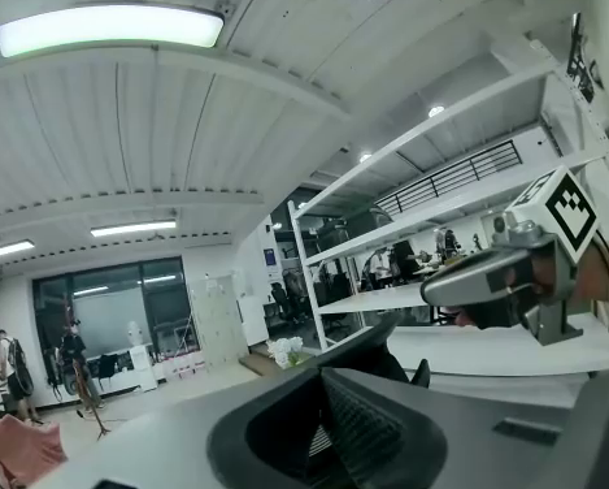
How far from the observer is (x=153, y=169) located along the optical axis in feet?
6.54

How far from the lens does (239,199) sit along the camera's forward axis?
309.4 cm

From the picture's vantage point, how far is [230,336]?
373.8 centimetres

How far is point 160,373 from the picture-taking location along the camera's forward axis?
2.91 m

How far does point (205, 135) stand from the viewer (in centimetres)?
184.7

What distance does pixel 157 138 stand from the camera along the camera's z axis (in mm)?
1625

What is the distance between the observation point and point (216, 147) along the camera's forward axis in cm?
206.0
